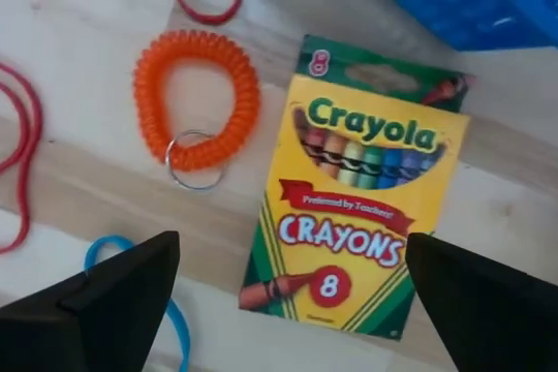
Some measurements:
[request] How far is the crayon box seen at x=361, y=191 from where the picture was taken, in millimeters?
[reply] 133 mm.
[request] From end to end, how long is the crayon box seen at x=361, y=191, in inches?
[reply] 4.4 in.
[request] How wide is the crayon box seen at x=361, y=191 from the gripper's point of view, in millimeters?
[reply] 71 mm.
